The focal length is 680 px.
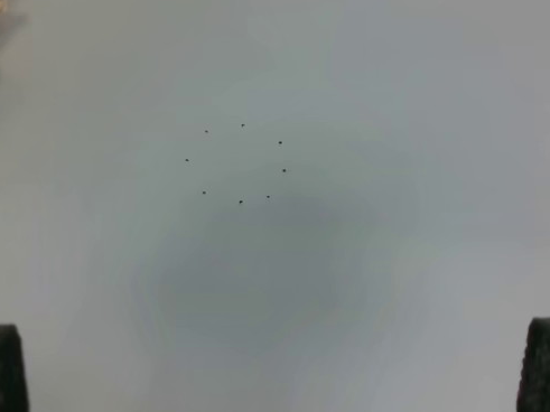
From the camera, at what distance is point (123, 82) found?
585 millimetres

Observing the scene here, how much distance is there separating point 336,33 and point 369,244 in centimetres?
25.3

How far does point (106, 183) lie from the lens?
1.658 feet

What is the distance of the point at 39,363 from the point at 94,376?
0.035 meters

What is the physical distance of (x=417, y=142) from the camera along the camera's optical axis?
545 millimetres

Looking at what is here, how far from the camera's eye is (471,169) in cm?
52.7

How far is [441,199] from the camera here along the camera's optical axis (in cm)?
50.5

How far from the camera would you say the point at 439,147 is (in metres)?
0.543

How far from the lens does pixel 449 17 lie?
66.4 cm

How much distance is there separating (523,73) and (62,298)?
43.1 cm

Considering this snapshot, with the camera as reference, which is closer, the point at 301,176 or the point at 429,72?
the point at 301,176

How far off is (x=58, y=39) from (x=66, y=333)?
1.035ft

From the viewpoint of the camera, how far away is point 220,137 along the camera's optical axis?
54.3cm

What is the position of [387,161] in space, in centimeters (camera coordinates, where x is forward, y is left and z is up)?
(53.0, -8.6, 3.4)

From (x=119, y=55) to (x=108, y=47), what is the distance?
16mm

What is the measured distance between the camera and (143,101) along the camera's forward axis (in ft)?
1.868

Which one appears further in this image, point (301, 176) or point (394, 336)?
point (301, 176)

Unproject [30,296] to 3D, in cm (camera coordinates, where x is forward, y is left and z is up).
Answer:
(43.6, 15.7, -5.8)

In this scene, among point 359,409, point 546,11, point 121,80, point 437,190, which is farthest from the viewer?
point 546,11

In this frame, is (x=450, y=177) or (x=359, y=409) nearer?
(x=359, y=409)

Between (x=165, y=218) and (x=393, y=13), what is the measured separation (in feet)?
1.083

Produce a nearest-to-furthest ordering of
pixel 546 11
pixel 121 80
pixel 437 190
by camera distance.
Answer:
pixel 437 190, pixel 121 80, pixel 546 11

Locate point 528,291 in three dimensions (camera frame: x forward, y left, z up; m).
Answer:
(0.454, -0.164, -0.056)
